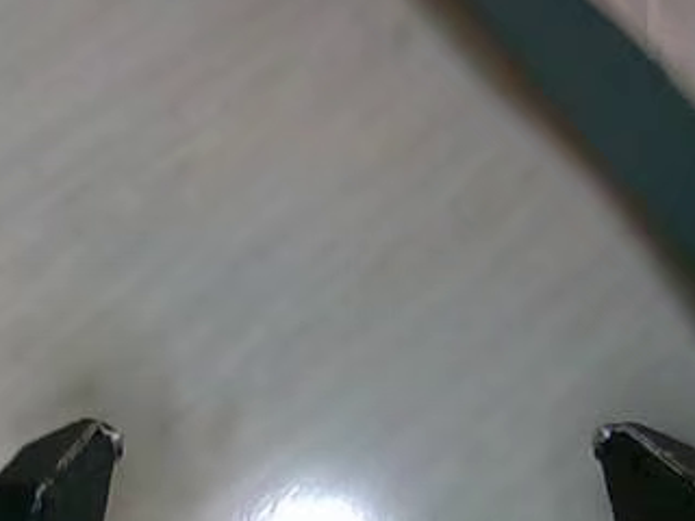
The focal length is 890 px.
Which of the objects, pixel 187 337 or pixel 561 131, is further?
pixel 561 131

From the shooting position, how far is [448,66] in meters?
0.83

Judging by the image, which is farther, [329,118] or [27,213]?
[329,118]

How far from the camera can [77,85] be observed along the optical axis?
2.570ft

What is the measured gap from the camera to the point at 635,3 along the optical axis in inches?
23.00

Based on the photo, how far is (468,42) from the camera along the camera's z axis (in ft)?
2.75

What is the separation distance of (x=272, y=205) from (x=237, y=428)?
0.19 m

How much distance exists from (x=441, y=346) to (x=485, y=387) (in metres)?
0.05

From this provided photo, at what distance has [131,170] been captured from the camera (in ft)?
2.43

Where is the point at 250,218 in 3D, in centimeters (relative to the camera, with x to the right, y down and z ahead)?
(-7.9, -3.4, 72.6)

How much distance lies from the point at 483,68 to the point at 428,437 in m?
0.35

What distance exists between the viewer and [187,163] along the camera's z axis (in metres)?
0.75

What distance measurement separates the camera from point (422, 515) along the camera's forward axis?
64.0cm

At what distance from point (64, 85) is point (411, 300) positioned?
0.36m

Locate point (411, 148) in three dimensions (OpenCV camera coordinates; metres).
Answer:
(0.055, -0.096, 0.783)

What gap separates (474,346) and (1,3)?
529 millimetres

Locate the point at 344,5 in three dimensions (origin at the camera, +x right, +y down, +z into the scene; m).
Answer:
(-0.004, -0.234, 0.840)

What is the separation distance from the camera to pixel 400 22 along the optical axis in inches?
33.02

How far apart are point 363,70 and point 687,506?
75.3 cm

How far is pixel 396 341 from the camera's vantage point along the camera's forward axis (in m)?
0.69

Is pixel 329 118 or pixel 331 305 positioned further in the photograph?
pixel 329 118
